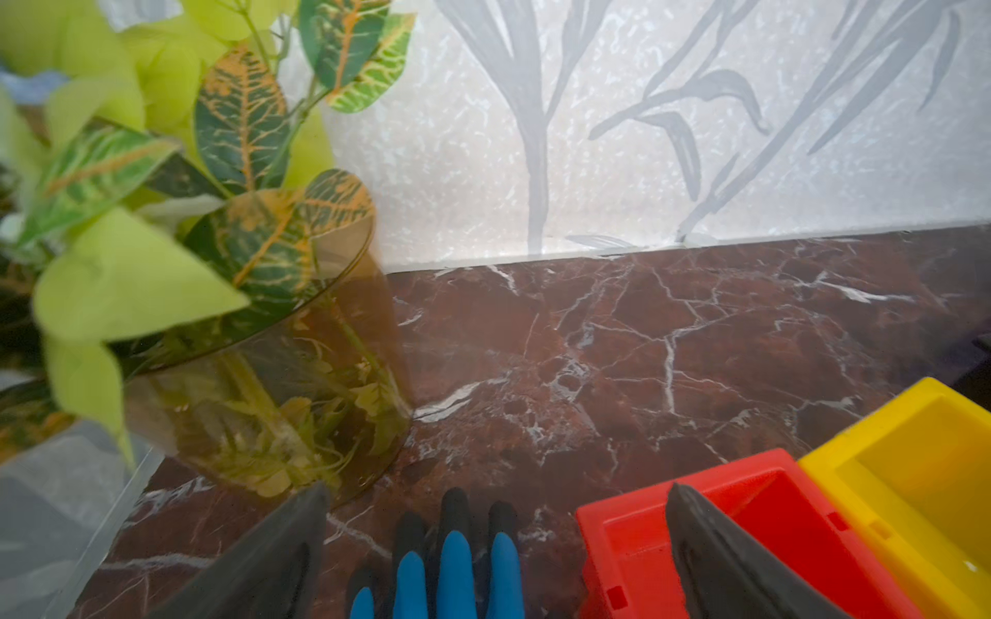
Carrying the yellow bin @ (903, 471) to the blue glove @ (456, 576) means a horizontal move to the left in the frame.
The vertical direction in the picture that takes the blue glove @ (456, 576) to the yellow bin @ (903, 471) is up.
